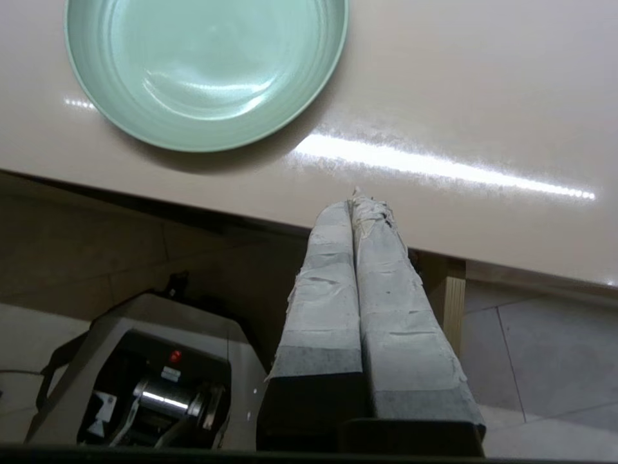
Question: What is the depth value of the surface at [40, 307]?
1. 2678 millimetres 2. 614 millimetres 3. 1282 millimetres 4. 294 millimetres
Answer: 3

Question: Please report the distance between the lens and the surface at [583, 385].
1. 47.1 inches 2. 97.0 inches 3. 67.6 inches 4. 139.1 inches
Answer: 1

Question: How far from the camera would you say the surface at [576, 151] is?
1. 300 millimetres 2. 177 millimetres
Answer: 1

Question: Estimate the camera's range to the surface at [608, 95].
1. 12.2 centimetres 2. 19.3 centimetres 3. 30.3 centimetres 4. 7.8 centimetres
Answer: 3

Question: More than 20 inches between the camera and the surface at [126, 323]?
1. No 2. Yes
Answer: 2

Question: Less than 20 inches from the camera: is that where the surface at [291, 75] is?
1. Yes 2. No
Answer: 1

